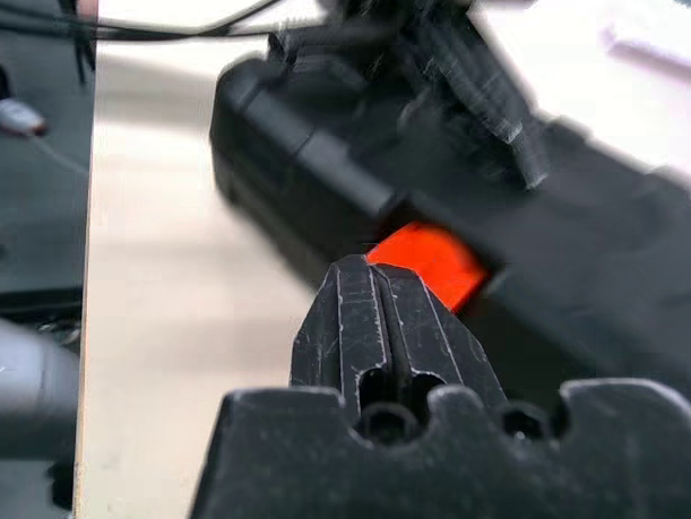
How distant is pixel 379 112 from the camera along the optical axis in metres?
0.163

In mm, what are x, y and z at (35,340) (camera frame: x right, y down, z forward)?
(-257, 68, 361)

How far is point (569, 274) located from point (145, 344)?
0.138 meters

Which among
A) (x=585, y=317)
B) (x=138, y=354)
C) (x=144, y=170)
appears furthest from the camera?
(x=144, y=170)

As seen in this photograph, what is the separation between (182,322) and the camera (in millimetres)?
162

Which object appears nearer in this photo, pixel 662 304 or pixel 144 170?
pixel 662 304

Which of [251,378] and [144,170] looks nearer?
[251,378]

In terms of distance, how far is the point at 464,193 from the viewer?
0.475ft

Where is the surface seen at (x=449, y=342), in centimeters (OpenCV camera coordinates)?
(1.6, 1.2, 6.7)

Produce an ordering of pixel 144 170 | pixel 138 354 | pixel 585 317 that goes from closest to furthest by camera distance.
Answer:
pixel 585 317 → pixel 138 354 → pixel 144 170

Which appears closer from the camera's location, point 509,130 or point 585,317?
point 585,317

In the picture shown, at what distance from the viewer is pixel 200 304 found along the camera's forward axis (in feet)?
0.558

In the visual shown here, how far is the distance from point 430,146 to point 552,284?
0.063m

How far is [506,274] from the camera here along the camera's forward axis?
12.5 centimetres

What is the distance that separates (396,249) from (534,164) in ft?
0.206

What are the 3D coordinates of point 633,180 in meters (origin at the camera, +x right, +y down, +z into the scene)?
(0.112, -0.031, 0.174)

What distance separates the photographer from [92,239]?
179mm

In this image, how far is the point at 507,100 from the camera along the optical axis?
153 millimetres

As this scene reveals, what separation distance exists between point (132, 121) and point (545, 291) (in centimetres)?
22.5

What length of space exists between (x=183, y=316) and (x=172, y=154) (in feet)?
0.338

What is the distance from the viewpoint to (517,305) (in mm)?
117

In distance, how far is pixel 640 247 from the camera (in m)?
0.145

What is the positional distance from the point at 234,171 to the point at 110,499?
4.64 inches
